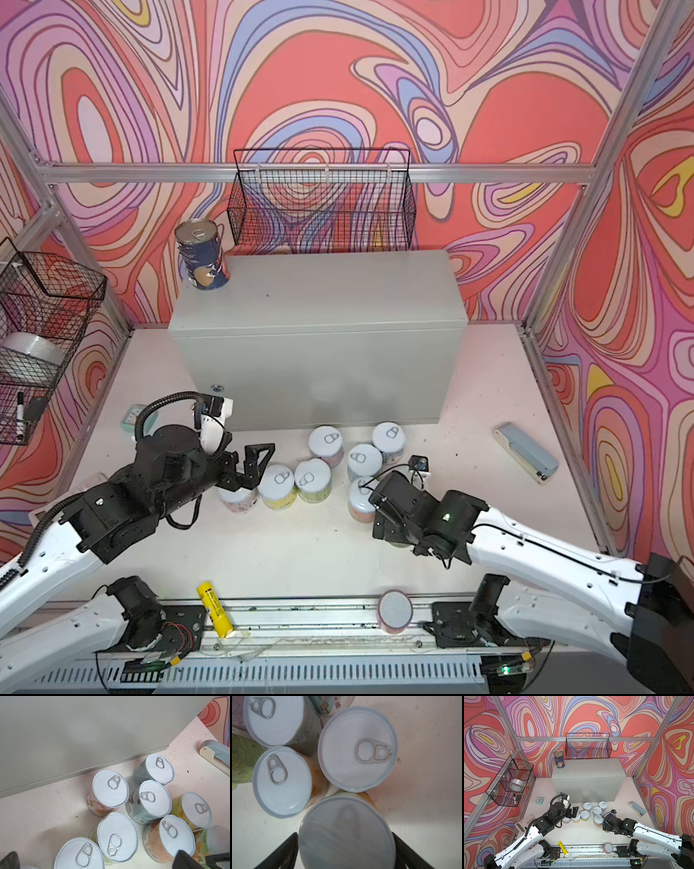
Relative to my fingers, the green-and-orange can at (222, 847) is on my right.
Judging by eye, the green-and-orange can at (222, 847) is 286 millimeters from the camera.
